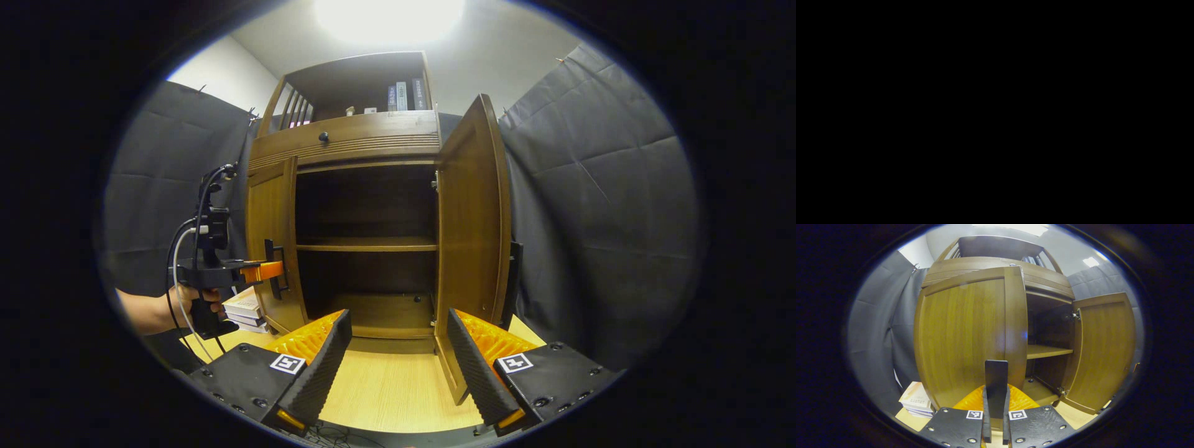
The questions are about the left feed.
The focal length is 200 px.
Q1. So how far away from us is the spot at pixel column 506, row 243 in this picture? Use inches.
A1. 6.8 inches

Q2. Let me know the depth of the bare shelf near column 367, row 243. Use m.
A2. 0.479 meters

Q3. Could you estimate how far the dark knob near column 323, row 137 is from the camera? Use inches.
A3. 17.1 inches

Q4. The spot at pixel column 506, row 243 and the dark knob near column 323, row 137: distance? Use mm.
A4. 481 millimeters

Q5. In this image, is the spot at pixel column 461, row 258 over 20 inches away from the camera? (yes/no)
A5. no

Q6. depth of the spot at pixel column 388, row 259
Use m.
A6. 0.823 meters

